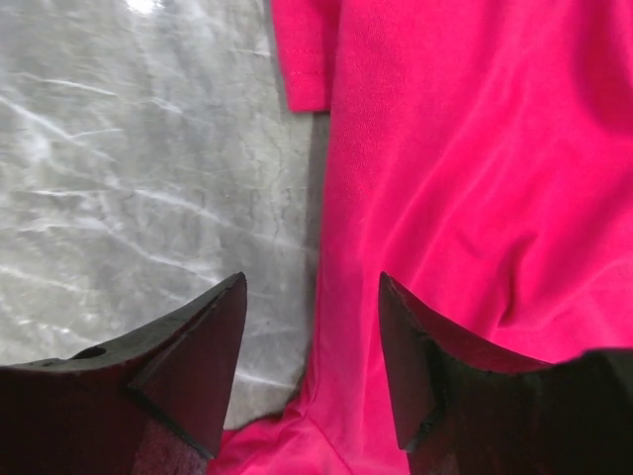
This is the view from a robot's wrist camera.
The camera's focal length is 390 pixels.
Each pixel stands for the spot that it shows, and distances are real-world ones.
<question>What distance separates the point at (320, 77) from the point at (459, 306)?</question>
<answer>roughly 13.5 centimetres</answer>
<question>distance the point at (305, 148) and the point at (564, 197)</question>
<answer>roughly 12.4 centimetres</answer>
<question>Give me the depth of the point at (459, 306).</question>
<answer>roughly 20.4 centimetres</answer>
